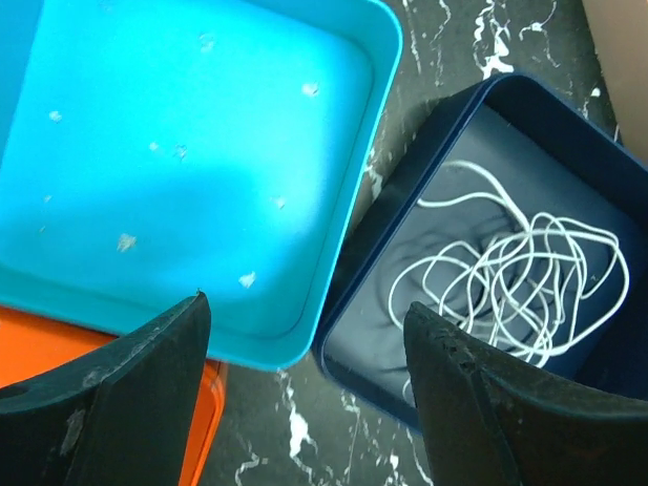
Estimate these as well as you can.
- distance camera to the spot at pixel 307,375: 28.2 centimetres
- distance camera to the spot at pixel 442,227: 28.4 centimetres
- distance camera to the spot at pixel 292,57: 26.1 centimetres
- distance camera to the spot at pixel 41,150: 24.3 centimetres
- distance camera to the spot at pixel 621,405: 6.3 centimetres
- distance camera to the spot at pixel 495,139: 28.6 centimetres
